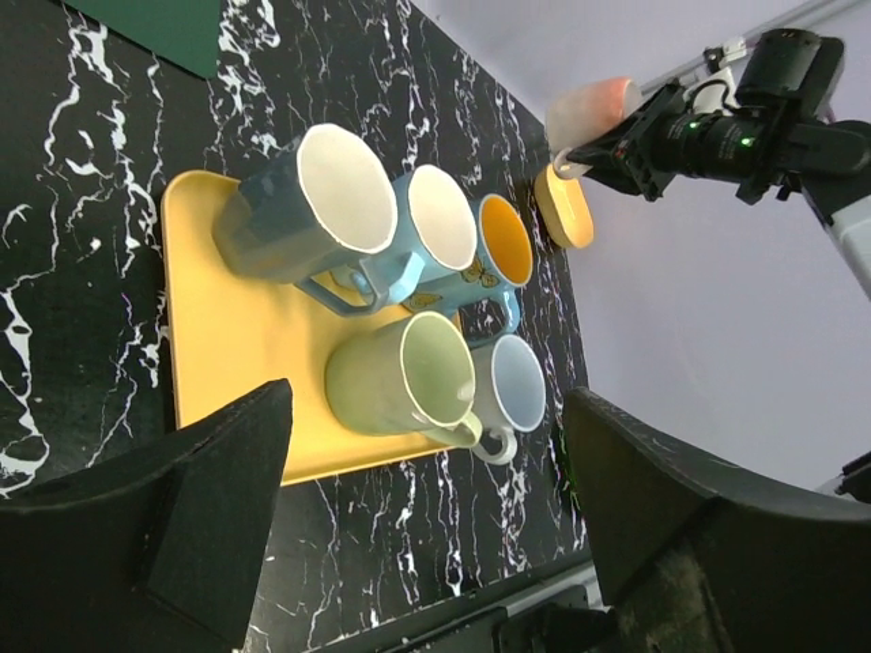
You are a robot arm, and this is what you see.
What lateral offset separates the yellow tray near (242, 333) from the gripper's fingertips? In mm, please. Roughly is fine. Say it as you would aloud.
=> left: one hundred thirty-six millimetres
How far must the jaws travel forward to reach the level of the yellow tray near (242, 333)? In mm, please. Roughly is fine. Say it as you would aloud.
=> one hundred fifty-seven millimetres
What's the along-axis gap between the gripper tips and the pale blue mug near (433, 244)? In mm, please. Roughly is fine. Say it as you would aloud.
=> two hundred eighteen millimetres
